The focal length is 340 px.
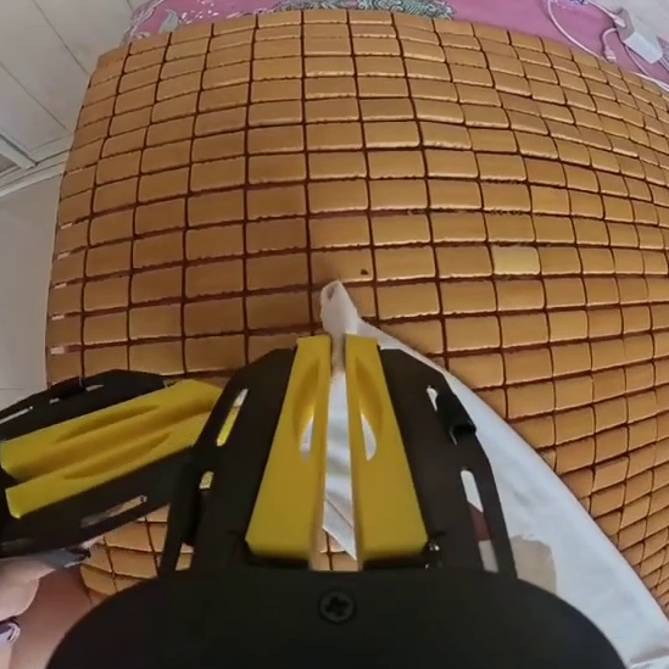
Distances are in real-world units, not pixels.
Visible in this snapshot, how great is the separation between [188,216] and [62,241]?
0.11 metres

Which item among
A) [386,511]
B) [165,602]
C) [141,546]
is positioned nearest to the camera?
[165,602]

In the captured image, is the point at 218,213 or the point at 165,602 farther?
the point at 218,213

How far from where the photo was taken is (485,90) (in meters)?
0.23

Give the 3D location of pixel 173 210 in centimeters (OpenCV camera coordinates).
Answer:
(-11.2, -8.6, 21.4)

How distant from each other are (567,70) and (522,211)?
8.42 inches

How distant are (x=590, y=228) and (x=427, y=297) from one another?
162 mm

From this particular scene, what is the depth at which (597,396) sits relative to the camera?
0.21 m

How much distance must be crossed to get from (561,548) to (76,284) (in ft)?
1.36

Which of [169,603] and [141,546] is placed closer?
[169,603]

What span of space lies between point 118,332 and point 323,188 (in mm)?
169

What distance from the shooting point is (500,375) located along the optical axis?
211 mm

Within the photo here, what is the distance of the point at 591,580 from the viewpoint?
0.637 feet

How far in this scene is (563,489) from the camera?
0.651 ft

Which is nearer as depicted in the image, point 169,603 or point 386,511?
point 169,603

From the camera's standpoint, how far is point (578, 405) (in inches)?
8.31

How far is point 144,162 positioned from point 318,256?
0.16m

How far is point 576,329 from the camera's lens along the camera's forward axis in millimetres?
216

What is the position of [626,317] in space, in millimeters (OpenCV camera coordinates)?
(239, -14, 220)

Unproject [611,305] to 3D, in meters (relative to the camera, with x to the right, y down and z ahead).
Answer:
(0.220, -0.023, 0.220)

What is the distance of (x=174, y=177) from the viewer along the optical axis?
0.22 metres

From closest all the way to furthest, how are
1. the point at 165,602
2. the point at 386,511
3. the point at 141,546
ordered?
the point at 165,602, the point at 386,511, the point at 141,546

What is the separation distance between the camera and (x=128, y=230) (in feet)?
0.69
